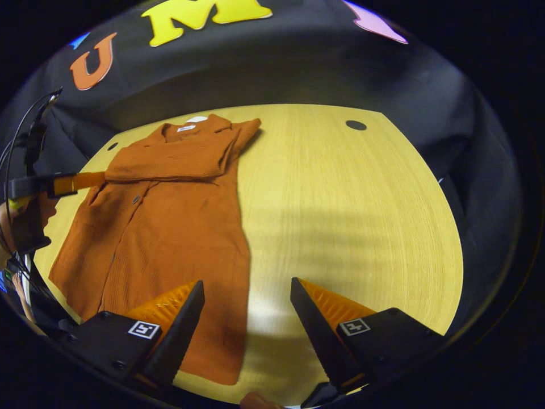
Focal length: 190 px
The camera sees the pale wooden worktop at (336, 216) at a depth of 22.8 centimetres.
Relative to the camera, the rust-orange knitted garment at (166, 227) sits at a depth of 21.8 centimetres.
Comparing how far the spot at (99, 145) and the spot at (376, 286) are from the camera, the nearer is the spot at (376, 286).
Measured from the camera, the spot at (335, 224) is 22.1 centimetres away.
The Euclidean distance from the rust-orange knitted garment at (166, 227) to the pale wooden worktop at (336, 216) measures 22.9 centimetres.
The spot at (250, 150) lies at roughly 32.9 centimetres from the camera.
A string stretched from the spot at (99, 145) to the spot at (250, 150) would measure 86.8 centimetres.
